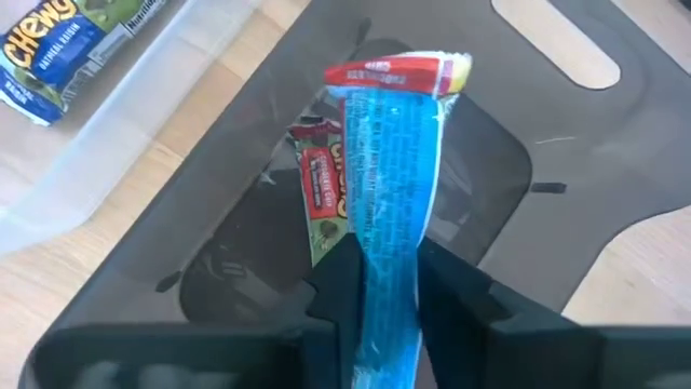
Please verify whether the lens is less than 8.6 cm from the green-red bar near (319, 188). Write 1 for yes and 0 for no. 0
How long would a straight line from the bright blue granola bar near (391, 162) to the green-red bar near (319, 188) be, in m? Best guess: 0.063 m.
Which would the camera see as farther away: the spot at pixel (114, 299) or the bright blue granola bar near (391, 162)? The spot at pixel (114, 299) is the farther one.
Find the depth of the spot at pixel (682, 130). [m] Depth: 0.125 m.
